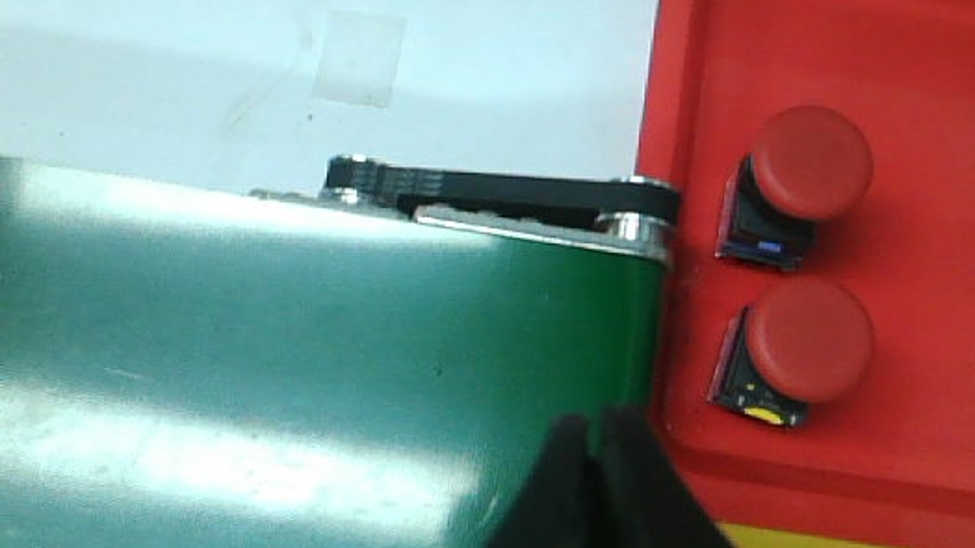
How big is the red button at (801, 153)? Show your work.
Actual size ~ 3.7 cm
Endpoints: (769, 121), (853, 205)
Apparent size = sqrt((853 - 769)**2 + (205 - 121)**2) = 119 px
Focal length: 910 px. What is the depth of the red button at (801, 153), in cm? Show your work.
Depth = focal length * actual size / apparent size = 910 * 3.7 / 119 = 28.3 cm
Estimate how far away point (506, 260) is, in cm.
27.7
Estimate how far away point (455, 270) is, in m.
0.276
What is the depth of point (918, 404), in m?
0.341
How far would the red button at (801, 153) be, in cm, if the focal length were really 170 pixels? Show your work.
Depth = focal length * actual size / apparent size = 170 * 3.7 / 119 = 5.3 cm
